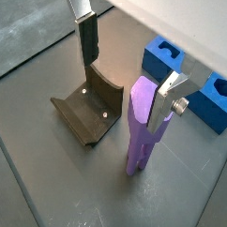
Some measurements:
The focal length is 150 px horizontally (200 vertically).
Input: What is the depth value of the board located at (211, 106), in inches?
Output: Around 12.3 in.
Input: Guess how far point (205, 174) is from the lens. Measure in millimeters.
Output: Roughly 288 mm from the viewpoint.
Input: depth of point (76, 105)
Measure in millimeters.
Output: Depth: 347 mm.
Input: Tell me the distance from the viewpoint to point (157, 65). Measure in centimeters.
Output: The depth is 37.2 cm.
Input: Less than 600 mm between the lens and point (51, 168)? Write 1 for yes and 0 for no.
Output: 1
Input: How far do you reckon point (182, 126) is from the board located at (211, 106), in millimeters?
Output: They're about 65 mm apart.
